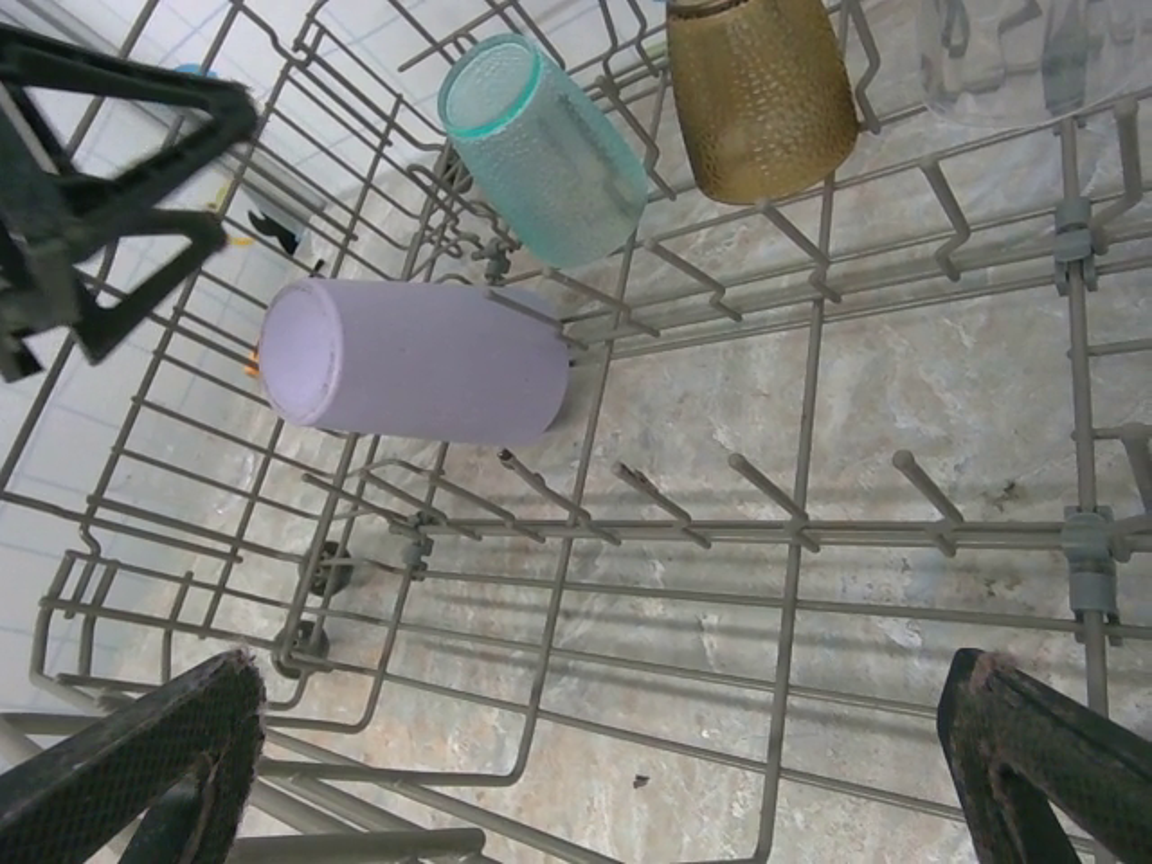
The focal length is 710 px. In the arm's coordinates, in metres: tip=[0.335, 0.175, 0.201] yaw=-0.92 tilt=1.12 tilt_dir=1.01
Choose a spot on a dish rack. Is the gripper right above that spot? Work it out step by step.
Dish rack: at (794, 539)
Spot straight below the gripper: (953, 786)
Offset right in the picture ≈ -0.022 m
Offset up in the picture ≈ 0.077 m
Picture right, in the arm's axes = (cos(yaw), sin(yaw)) = (cos(-0.92), sin(-0.92)) = (0.606, -0.796)
Picture up, in the arm's axes = (-sin(yaw), cos(yaw)) = (0.796, 0.606)
Move = offset right × picture right + offset up × picture up = -0.022 × (0.606, -0.796) + 0.077 × (0.796, 0.606) = (0.048, 0.064) m
Target = tip + move = (0.335, 0.175) + (0.048, 0.064) = (0.383, 0.239) m
Distance to move = √(0.048² + 0.064²) = 0.080 m
Lined up (within 0.02 m)? 0.080 ≥ 0.02, so no
